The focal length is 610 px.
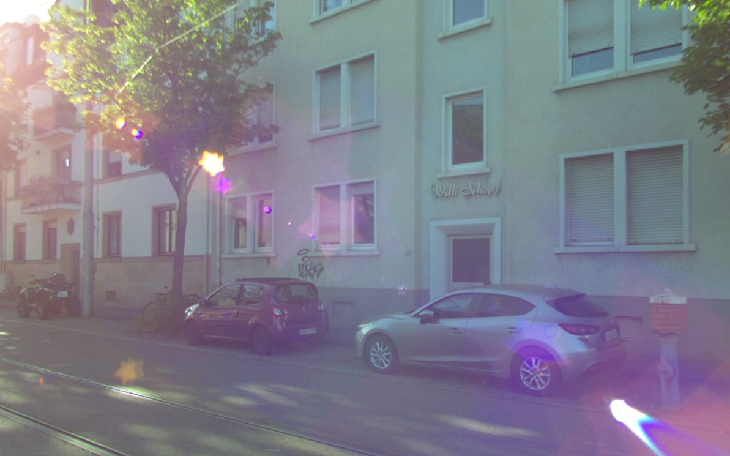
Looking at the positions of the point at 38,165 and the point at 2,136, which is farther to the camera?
the point at 38,165

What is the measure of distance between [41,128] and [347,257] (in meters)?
18.4

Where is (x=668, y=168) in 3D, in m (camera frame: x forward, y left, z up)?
(10.90, -5.34, 1.01)

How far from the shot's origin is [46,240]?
27.8 metres

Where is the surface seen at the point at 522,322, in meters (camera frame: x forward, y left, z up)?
(8.48, -2.20, -1.29)

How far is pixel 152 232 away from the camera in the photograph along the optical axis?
2158 centimetres

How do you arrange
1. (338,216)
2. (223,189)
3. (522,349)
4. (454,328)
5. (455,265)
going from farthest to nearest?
(223,189) → (338,216) → (455,265) → (454,328) → (522,349)

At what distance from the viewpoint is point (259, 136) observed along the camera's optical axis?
15993 mm

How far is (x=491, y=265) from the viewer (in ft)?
44.0

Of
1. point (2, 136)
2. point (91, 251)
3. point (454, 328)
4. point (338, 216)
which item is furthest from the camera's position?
point (2, 136)

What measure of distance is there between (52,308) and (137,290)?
9.23ft

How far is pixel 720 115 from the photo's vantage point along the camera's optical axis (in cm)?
857

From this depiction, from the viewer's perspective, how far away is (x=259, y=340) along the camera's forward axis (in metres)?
12.0

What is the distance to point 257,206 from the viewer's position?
714 inches

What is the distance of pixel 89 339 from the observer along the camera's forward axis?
49.1 ft

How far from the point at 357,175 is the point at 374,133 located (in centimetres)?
109

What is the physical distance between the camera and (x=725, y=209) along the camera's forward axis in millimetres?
10118

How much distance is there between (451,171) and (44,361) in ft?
29.7

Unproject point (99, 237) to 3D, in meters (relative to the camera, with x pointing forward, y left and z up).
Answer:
(24.16, 10.58, -0.36)

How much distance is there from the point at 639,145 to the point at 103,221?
20021 millimetres

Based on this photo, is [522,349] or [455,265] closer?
[522,349]

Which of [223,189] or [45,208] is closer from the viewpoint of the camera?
[223,189]

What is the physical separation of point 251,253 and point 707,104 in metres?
12.5
